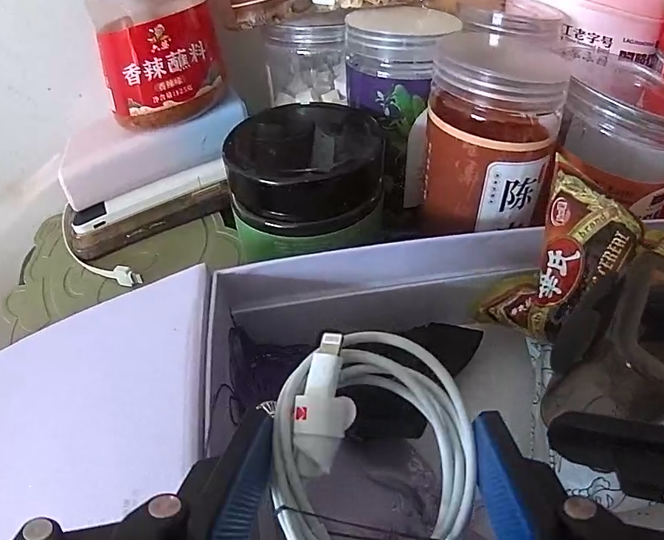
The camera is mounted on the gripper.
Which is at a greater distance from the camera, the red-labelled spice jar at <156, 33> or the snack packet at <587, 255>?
The red-labelled spice jar.
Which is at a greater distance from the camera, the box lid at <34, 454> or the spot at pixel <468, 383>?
The spot at pixel <468, 383>.
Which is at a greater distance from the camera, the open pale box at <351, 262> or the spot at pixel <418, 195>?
The spot at pixel <418, 195>.
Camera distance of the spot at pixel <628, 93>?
Approximately 19.3 centimetres.
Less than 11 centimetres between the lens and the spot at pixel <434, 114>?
No.
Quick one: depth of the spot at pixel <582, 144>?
Approximately 18.3 centimetres.
